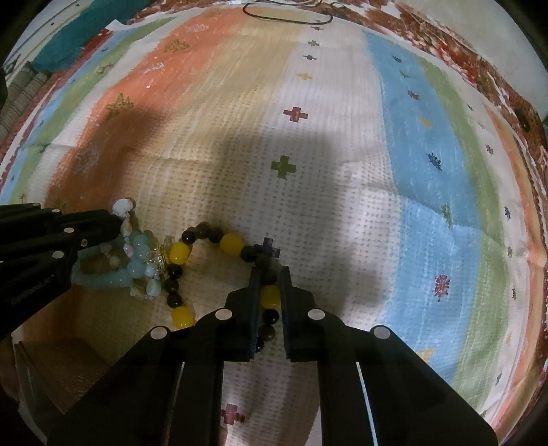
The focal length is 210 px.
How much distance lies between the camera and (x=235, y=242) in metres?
0.12

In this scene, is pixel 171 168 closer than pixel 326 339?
No

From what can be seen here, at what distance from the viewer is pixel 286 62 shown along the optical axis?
0.18 m

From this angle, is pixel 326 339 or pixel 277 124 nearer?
pixel 326 339

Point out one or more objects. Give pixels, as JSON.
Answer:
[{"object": "blue bracelet", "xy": [136, 264]}, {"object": "teal fabric", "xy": [75, 38]}, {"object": "patterned red-brown rug", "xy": [496, 86]}, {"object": "brown box", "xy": [65, 366]}]

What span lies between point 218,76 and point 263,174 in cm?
13.0

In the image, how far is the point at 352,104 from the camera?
16.5cm

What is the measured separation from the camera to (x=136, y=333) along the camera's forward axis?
10.4 cm

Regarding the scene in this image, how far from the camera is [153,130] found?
5.85 inches

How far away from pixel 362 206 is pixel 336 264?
43 mm

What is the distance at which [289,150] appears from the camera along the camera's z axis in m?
0.14

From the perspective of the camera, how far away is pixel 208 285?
117 millimetres

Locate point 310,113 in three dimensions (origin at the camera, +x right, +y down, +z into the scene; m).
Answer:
(0.031, -0.093, 0.157)

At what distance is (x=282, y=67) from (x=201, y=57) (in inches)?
3.91

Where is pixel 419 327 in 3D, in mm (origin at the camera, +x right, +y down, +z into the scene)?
(104, 73, 110)

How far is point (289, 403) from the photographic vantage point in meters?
0.09

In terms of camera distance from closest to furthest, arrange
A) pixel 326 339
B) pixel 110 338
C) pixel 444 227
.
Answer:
1. pixel 326 339
2. pixel 110 338
3. pixel 444 227

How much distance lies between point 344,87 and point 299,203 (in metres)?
0.14
